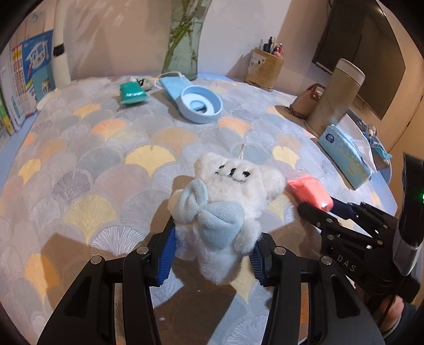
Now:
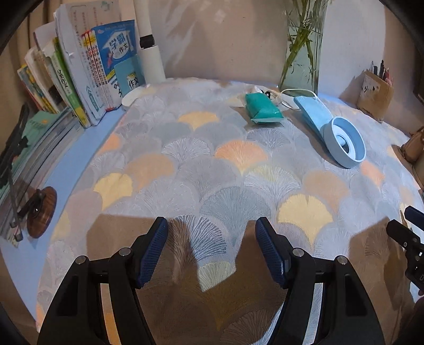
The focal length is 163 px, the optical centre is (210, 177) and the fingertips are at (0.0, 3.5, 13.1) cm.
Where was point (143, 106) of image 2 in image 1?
[50, 107]
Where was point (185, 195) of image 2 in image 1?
[69, 160]
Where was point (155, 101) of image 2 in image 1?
[59, 102]
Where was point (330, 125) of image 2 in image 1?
[181, 93]
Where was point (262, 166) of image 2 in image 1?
[121, 133]
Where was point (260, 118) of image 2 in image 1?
[126, 100]
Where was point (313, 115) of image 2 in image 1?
[173, 90]
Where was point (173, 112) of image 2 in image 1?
[70, 108]
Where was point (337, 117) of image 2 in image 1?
[192, 86]
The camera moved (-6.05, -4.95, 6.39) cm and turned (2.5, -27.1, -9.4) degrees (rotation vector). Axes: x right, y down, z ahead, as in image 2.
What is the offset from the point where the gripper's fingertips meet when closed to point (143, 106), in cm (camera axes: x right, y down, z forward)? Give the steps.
Same point in image 1: (50, 107)
Lens distortion: too large to triangulate
Depth by eye ≈ 23.8 cm
Right of the camera ≈ -11.2 cm
Down from the camera ≈ -11.7 cm
Offset = (right, down, depth) − fingertips = (-11.2, -11.7, 23.8) − (0.0, 3.5, 13.1) = (-11.2, -15.2, 10.7) cm
Between the fingers? no
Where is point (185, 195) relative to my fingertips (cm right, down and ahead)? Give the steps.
Same point in image 1: (69, 160)
Lens distortion: too large to triangulate
Depth by eye ≈ 13.9 cm
Right of the camera = (x − centre x) × depth / focal length = (185 − 210) × 13.9 / 163 = -2.1 cm
Down from the camera = (y − centre y) × depth / focal length = (195 − 177) × 13.9 / 163 = 1.5 cm
Offset = (right, down, depth) − fingertips = (-2.1, 1.5, 13.9) − (0.0, 3.5, 13.1) = (-2.1, -2.0, 0.8) cm
Between the fingers? maybe
